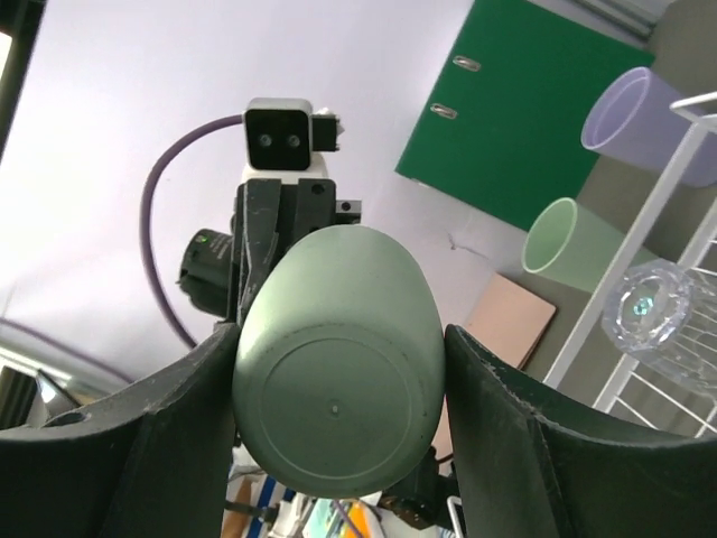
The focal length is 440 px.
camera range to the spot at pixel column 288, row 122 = 26.8 centimeters
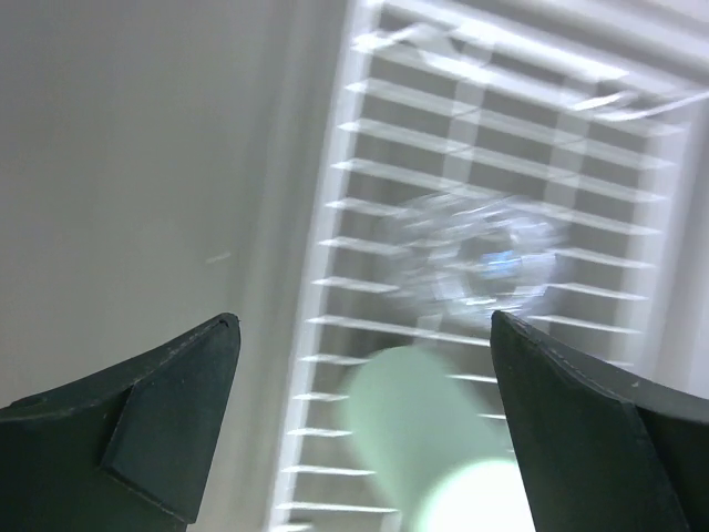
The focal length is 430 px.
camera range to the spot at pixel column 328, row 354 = 34.1 centimeters
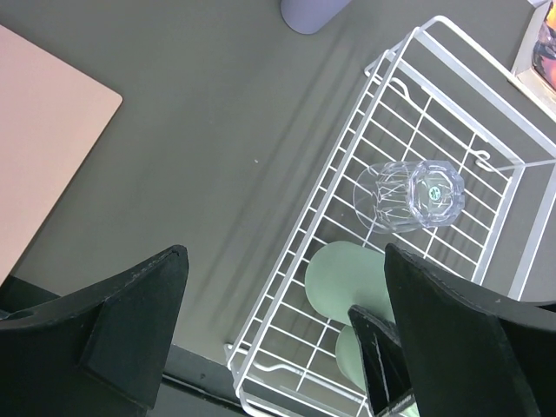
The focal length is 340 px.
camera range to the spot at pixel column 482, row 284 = 50.6 centimeters
